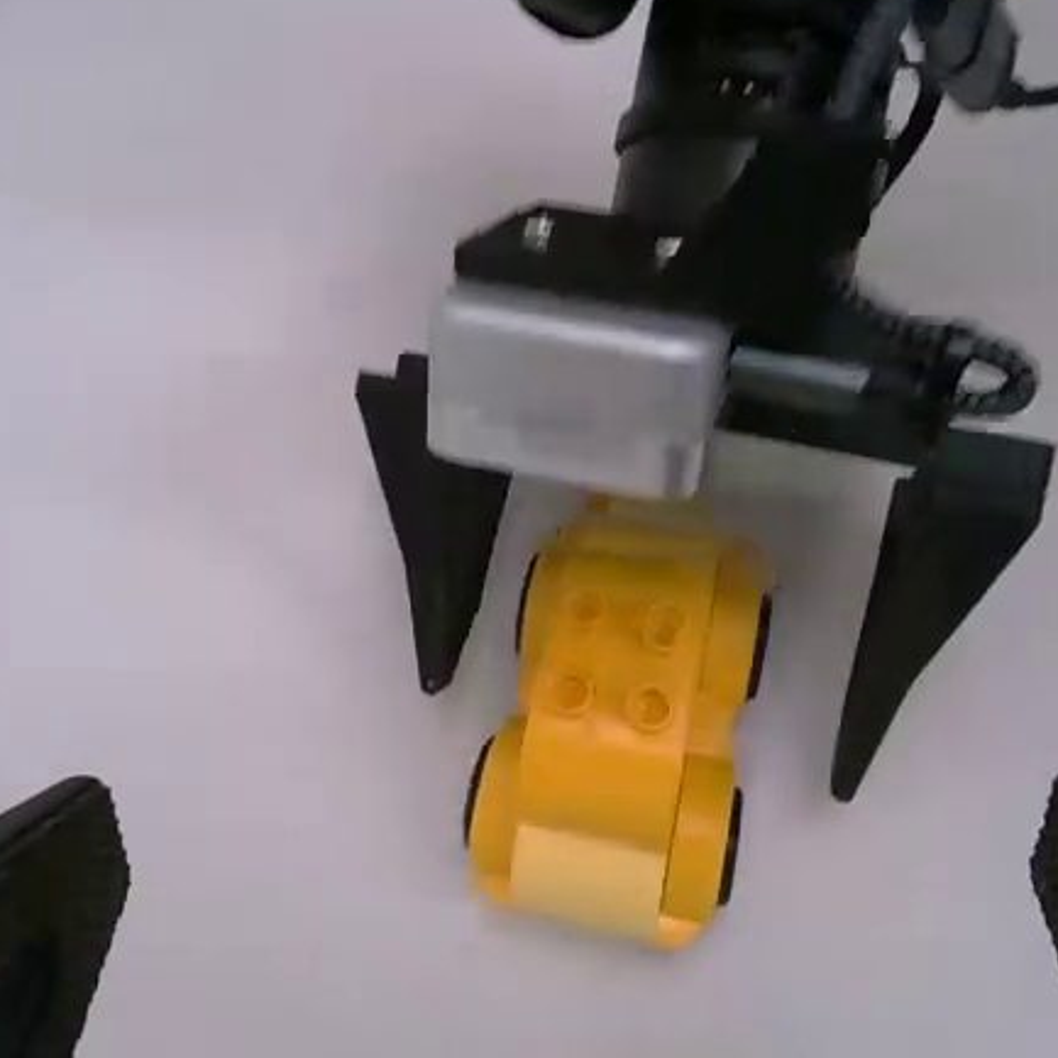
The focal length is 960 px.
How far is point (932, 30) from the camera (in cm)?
18.9
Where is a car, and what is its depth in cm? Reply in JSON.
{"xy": [602, 741], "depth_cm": 20.0}
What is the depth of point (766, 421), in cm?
18.2
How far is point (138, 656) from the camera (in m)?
0.26
